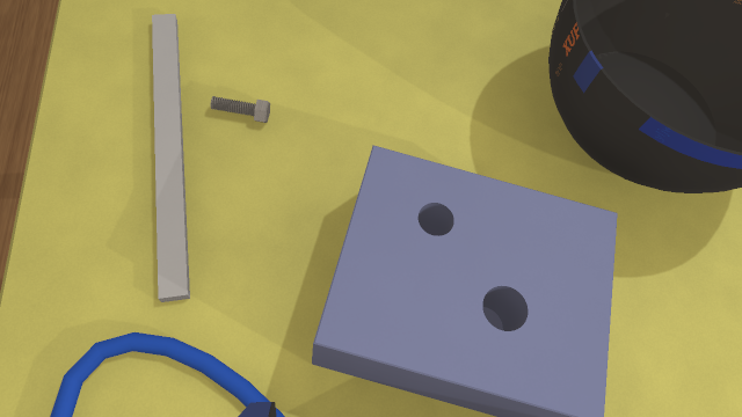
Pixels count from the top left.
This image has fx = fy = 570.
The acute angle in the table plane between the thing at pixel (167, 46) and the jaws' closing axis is 81 degrees.
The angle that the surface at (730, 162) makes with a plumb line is 1 degree.
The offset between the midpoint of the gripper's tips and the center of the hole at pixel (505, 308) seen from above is 4.5 cm.
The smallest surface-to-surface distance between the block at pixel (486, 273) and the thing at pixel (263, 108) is 5.3 cm.
